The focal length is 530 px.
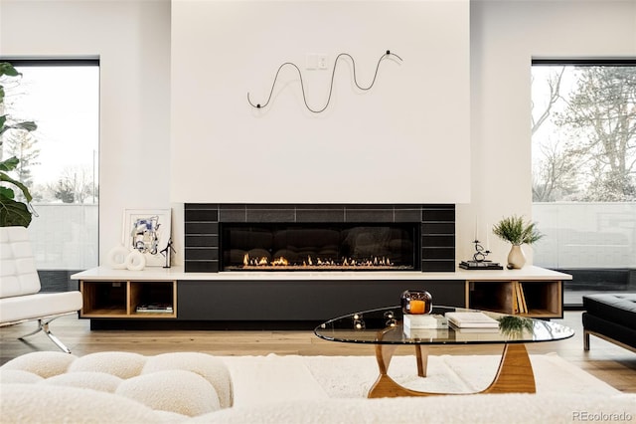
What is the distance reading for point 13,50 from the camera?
492cm

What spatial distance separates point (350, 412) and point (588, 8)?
5.46 m

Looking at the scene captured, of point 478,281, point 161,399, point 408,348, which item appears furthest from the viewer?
point 478,281

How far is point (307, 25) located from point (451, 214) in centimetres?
200

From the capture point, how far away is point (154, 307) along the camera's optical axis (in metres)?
4.32

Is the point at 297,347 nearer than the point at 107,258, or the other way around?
the point at 297,347

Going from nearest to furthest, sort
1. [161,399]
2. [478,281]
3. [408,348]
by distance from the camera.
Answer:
[161,399] → [408,348] → [478,281]

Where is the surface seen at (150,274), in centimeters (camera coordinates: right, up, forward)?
(-135, -50, 425)

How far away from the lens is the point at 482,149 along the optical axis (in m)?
4.96

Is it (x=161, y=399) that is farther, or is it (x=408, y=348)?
(x=408, y=348)

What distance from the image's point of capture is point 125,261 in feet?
14.8

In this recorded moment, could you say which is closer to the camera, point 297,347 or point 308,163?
point 297,347

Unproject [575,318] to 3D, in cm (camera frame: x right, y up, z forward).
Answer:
(233, -95, 476)

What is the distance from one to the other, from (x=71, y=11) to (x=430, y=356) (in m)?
4.38

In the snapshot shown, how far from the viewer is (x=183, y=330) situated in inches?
168

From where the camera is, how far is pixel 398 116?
4.45 m

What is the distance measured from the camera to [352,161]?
444 centimetres

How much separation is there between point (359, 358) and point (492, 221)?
2197mm

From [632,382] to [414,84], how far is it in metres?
2.69

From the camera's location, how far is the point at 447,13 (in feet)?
14.6

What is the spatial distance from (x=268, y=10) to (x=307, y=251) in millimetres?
2090

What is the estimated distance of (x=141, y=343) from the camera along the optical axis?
152 inches

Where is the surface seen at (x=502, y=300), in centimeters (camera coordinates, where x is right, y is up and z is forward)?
(156, -75, 448)
